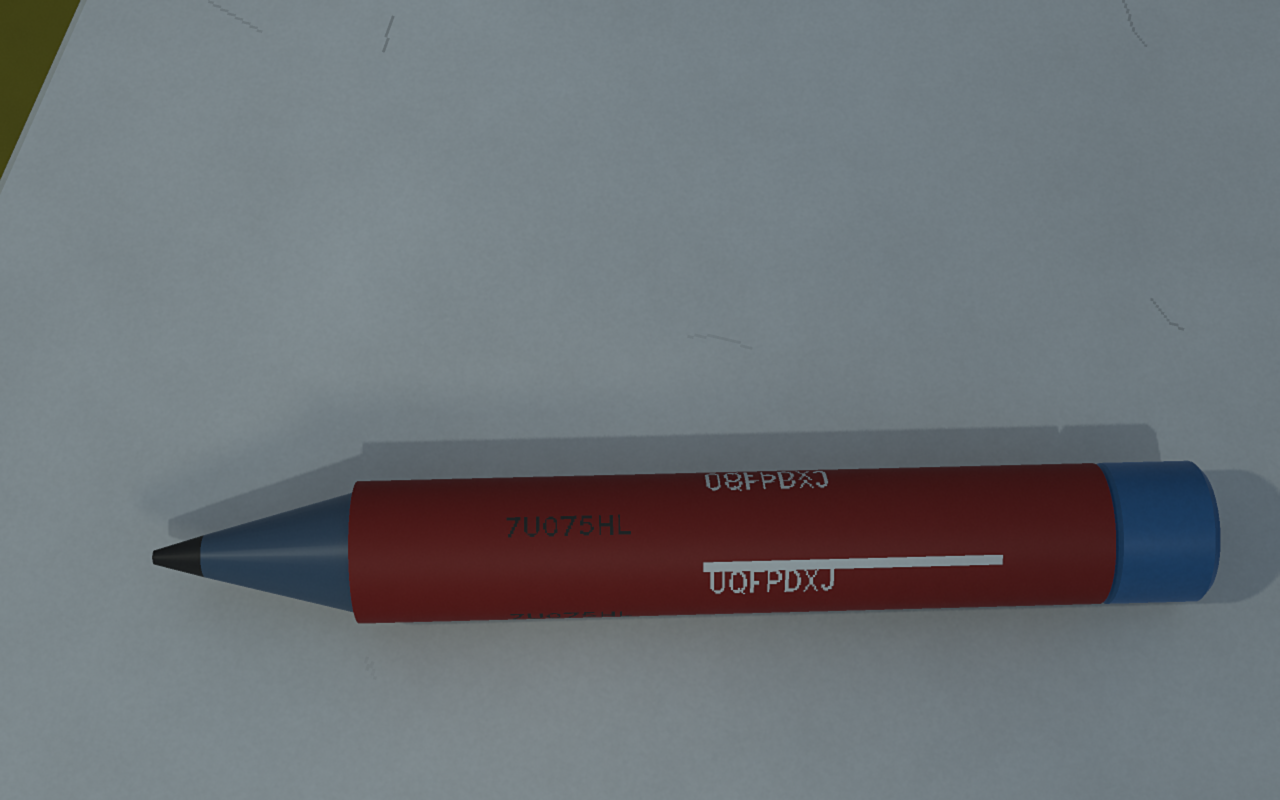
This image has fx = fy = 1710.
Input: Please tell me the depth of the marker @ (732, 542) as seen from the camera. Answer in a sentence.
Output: The depth is 21.3 cm.
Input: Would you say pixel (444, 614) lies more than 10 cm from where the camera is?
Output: yes
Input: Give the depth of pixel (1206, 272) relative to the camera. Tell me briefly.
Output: About 24.8 cm from the camera.
